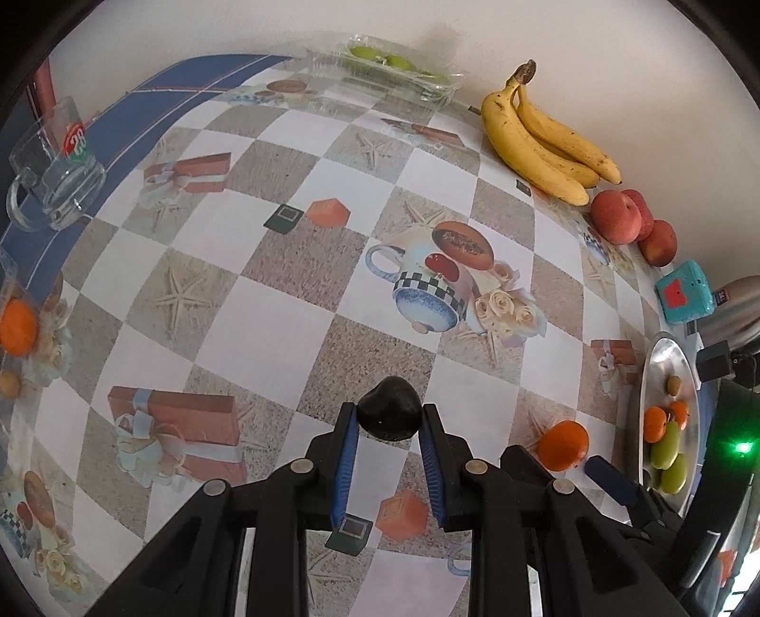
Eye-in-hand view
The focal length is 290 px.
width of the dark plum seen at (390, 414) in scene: 2.6 centimeters
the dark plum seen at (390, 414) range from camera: 10.7 centimeters
